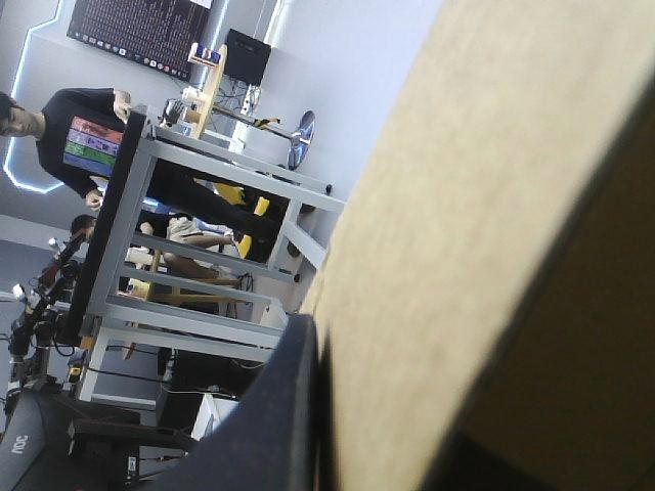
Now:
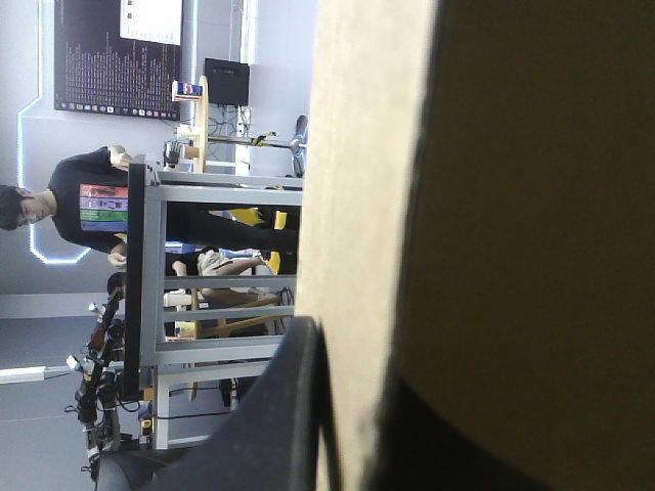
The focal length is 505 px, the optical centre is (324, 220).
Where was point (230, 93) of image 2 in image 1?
[245, 69]
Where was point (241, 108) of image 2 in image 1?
[251, 87]
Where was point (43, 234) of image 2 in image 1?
[22, 156]
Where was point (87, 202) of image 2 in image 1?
[76, 135]
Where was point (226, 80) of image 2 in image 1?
[245, 55]
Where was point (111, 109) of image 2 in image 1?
[123, 52]
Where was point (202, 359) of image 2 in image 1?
[147, 322]
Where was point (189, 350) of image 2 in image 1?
[138, 310]
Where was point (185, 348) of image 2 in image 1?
[135, 307]
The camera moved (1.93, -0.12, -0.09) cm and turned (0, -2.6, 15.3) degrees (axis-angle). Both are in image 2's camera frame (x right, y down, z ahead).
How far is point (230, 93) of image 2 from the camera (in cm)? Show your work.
Match in image 1: (245, 69)
Lens distortion: small
Corrected for the turn = (245, 69) rotated by (0, 2.6, -15.3) degrees = (231, 93)
Shift in x = 231 − 230 = 1 px, too small to triangulate
Depth ≈ 546.9 cm
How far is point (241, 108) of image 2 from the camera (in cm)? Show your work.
Match in image 1: (251, 87)
Lens distortion: small
Corrected for the turn = (251, 87) rotated by (0, 2.6, -15.3) degrees = (242, 109)
Shift in x = 242 − 241 = 1 px, too small to triangulate
Depth ≈ 557.2 cm
